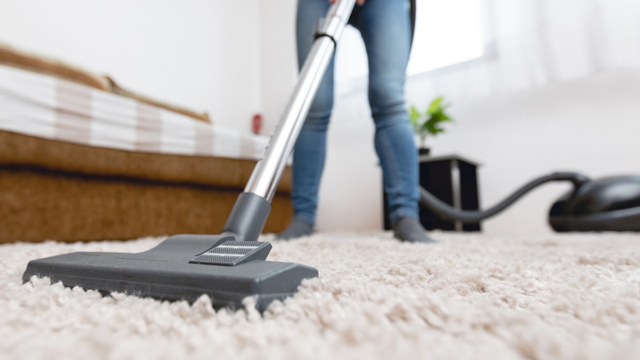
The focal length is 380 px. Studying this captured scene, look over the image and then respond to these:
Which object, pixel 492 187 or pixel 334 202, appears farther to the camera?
pixel 334 202

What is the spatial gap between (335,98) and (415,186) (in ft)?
4.58

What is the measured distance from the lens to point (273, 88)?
2.78 metres

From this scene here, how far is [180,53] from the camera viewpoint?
7.67 feet

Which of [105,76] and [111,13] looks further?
[111,13]

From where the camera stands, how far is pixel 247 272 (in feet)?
0.85

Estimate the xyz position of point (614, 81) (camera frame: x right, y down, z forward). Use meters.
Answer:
(1.16, -0.39, 1.57)

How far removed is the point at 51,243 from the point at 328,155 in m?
1.66

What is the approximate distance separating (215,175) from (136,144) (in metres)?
0.29

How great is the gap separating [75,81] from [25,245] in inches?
29.7

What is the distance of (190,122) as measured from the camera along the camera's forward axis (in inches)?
49.7

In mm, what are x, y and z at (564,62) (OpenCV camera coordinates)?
(968, -469, 1556)

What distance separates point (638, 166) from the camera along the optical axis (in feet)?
5.00

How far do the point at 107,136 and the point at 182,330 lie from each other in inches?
39.5

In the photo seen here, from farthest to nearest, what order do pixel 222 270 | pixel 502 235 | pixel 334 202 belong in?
pixel 334 202 > pixel 502 235 > pixel 222 270

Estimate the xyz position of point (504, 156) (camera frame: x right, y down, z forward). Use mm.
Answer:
(830, -108, 1760)

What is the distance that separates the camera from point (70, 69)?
1316 mm

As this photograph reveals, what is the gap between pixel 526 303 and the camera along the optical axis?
0.28 metres

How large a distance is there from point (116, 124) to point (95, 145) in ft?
0.29

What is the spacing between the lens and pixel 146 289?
282 mm

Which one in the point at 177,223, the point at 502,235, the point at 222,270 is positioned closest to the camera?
the point at 222,270

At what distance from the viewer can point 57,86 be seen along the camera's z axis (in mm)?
950

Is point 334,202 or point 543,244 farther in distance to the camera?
point 334,202
